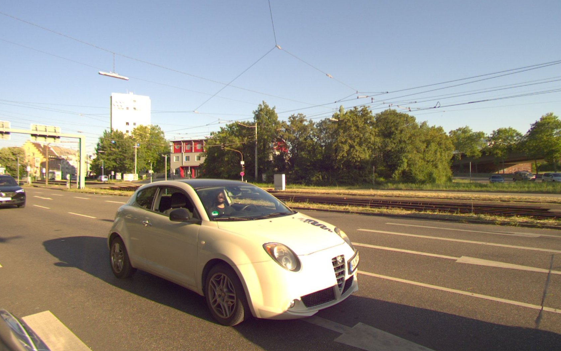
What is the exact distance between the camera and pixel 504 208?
15527 millimetres

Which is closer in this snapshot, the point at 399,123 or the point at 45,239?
the point at 45,239

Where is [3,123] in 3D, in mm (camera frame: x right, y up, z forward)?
(-27032, 4965, 33208)

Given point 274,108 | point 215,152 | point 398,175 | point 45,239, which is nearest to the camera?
point 45,239

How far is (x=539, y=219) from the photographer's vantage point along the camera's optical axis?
10.9 meters

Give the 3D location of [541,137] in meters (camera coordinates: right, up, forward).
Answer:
(56.02, 8.06, 69.45)

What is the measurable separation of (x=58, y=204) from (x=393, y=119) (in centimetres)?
4038

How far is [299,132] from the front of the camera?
5445 cm

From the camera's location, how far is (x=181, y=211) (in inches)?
188

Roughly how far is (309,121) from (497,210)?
46970mm

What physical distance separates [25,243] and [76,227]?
89.9 inches

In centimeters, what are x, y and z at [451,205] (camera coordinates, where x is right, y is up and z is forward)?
(903, -151, 1727)

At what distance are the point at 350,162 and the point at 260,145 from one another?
20.3 m

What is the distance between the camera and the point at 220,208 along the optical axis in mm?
5086

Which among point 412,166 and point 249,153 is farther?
point 249,153

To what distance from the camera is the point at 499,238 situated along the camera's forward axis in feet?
25.3

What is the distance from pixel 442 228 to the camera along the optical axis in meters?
9.20

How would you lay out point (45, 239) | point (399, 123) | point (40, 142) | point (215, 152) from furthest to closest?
point (215, 152) → point (399, 123) → point (40, 142) → point (45, 239)

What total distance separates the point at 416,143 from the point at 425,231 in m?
41.6

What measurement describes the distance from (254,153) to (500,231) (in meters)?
57.2

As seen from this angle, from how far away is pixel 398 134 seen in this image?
46.5m

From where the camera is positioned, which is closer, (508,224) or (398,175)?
(508,224)

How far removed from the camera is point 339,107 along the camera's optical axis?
50.1 meters
